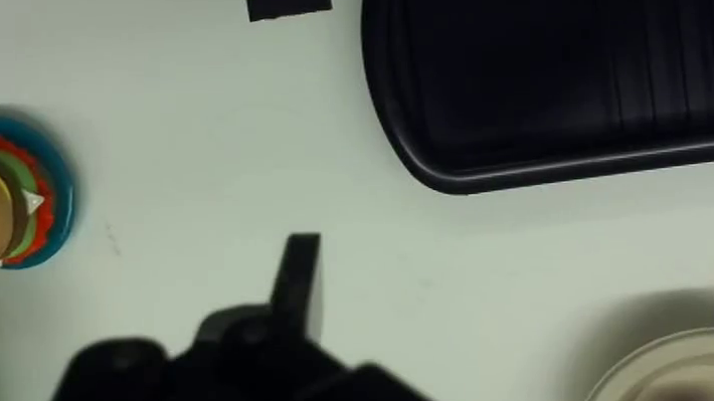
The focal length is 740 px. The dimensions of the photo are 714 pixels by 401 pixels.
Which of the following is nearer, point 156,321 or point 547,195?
point 547,195

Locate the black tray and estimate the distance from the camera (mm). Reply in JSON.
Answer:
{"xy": [499, 55], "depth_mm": 399}

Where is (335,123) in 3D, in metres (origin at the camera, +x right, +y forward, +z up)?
(-0.013, 0.433, 0.046)

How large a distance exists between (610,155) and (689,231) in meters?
0.071

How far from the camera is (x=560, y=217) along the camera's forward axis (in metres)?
0.422

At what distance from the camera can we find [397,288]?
44.7 cm

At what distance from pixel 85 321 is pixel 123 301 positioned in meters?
0.030

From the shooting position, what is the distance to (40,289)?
0.488 metres

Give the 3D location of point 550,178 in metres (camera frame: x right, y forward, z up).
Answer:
(0.105, 0.396, 0.012)

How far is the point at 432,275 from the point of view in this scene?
442 mm

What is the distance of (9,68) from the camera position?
18.11 inches

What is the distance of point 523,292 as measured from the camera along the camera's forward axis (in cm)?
43.5

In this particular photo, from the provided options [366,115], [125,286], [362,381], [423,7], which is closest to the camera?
[362,381]

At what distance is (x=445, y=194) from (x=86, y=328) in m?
0.254

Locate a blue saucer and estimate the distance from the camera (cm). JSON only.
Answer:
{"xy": [59, 190], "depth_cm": 45.8}

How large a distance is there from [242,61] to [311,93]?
0.045 meters

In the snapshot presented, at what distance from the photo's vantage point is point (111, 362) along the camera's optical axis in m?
0.108

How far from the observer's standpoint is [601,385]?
43.1 centimetres

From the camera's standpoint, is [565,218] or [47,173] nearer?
[565,218]
